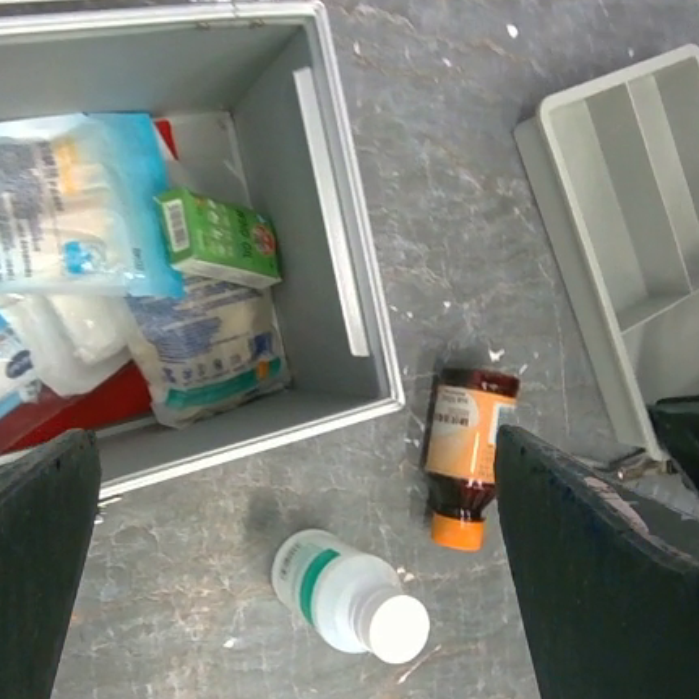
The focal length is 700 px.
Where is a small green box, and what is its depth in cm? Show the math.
Pixel: (222, 242)
Edge pixels: (211, 277), (226, 202)
Size in pixels = √((226 − 211)² + (277 − 202)²) = 76 px
Real size ≈ 3.5 cm
Depth = focal length × real size / size in pixels = 700 × 3.5 / 76 = 32.2 cm
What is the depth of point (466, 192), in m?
0.424
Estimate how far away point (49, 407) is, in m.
0.313
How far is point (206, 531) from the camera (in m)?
0.366
